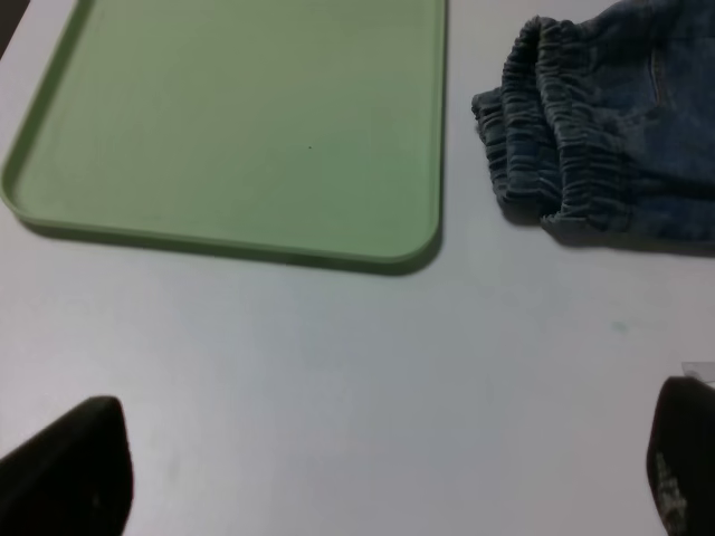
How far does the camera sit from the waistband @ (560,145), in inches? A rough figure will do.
It's about 14 in away.

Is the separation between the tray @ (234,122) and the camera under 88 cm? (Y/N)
Y

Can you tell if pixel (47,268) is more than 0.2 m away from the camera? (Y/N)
Y

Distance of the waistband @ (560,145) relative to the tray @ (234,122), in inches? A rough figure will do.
8 in

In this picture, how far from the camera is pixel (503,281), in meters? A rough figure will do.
I'd say 0.38 m.

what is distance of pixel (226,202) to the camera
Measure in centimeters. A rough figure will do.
The depth is 40 cm.

